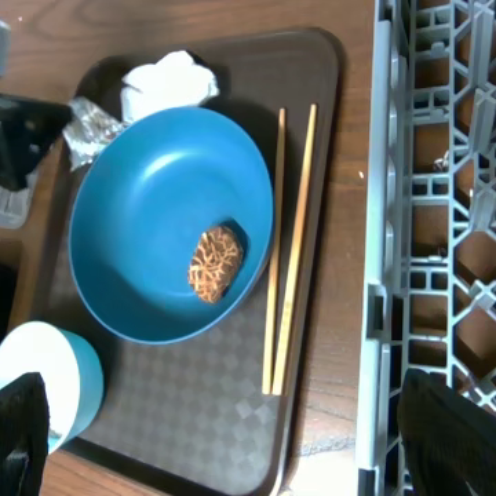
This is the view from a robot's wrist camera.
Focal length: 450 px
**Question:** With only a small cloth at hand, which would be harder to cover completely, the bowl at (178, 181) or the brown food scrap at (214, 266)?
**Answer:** the bowl

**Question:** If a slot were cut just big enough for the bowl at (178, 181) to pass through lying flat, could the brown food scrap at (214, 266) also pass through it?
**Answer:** yes

